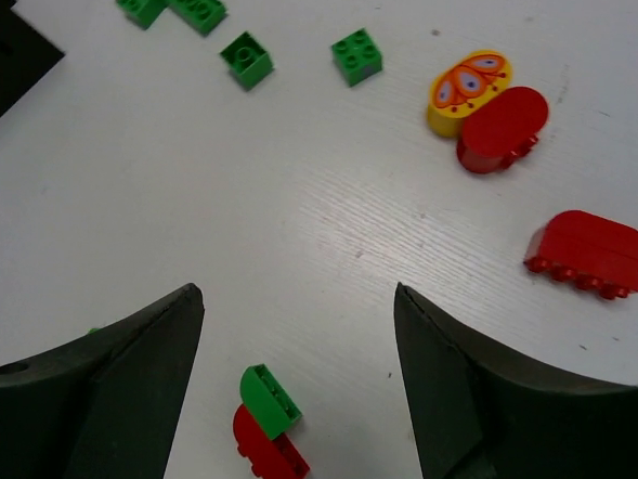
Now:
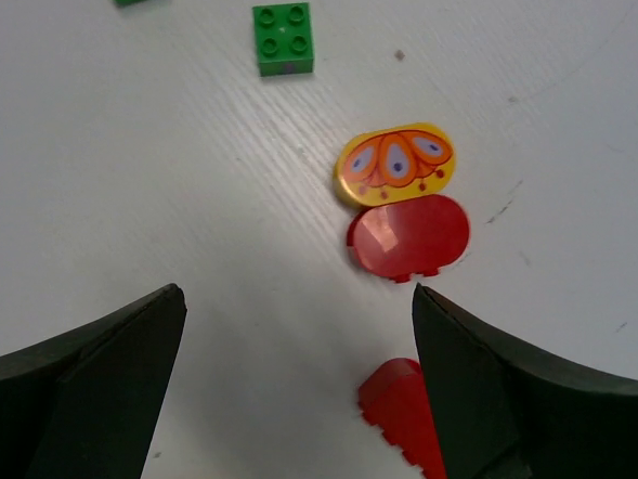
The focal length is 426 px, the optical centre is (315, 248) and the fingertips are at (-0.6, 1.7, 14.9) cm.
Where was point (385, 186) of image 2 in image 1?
[468, 100]
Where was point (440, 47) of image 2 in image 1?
[460, 14]
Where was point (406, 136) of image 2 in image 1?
[467, 64]
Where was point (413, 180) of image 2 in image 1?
[486, 87]
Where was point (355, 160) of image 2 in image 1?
[440, 94]
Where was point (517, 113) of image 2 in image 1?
[537, 25]
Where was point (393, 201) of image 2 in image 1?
[479, 105]
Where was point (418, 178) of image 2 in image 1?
[489, 84]
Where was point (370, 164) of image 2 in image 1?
[452, 91]
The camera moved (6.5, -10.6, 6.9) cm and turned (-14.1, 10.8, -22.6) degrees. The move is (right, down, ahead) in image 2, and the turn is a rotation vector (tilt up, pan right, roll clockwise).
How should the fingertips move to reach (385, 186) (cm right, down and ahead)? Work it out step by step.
Same point in image 1: (468, 100)
Lens distortion: small
With the camera's turn undone = (468, 100) rotated by (14.1, -10.8, 22.6) degrees = (461, 47)
Disparity in y = 47 - 186 = -139 px
Pixels from centre = 47 - 248 = -201 px
Depth = (focal length · move down - pixels from centre · move ahead) / disparity = (426 · (-10.6) - (-201) · 6.9) / (-139) = (-4515.6 - (-1386.9)) / (-139) = -3128.7 / (-139) = 22.5 cm
Right of the camera = (x - centre x) · depth / focal length = (385 - 315) · 22.5 / 426 = 3.7 cm
Down from the camera = (y - centre y) · depth / focal length = (186 - 248) · 22.5 / 426 = -3.3 cm
From the fingertips = (right, down, depth) - fingertips = (3.7, -3.3, 22.5) - (-0.6, 1.7, 14.9) = (4.3, -5.0, 7.6) cm
Between the fingers? no
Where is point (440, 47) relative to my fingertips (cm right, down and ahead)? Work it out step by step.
Same point in image 1: (460, 14)
Lens distortion: small
With the camera's turn undone = (460, 14) rotated by (14.1, -10.8, 22.6) degrees = (498, -49)
Disparity in y = -49 - 47 = -96 px
Pixels from centre = -49 - 248 = -297 px
Depth = (focal length · move down - pixels from centre · move ahead) / disparity = (426 · (-10.6) - (-297) · 6.9) / (-96) = (-4515.6 - (-2049.3)) / (-96) = -2466.3 / (-96) = 25.7 cm
Right of the camera ≈ 7.6 cm
Down from the camera ≈ -12.3 cm
From the fingertips = (right, down, depth) - fingertips = (7.6, -12.3, 25.7) - (-0.6, 1.7, 14.9) = (8.2, -14.0, 10.8) cm
Between the fingers? no
